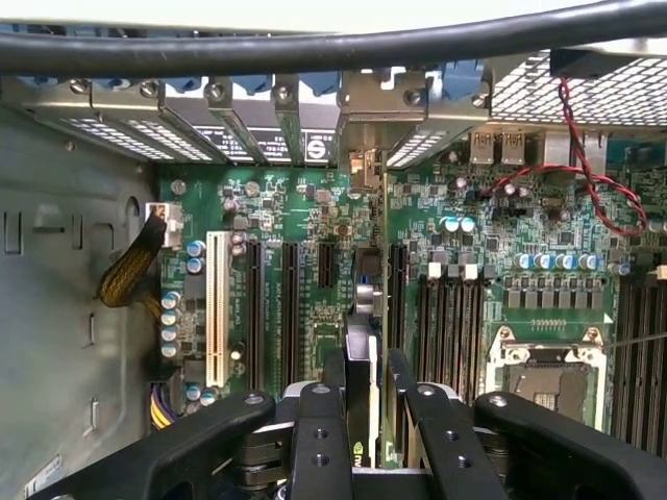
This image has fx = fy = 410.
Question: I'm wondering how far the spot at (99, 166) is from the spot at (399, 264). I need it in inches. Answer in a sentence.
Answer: The segment joining the spot at (399, 264) and the spot at (99, 166) has a length of 6.2in.

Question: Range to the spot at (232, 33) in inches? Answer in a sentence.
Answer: The spot at (232, 33) is at a depth of 3.4in.

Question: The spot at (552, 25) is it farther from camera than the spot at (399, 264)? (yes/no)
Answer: No.

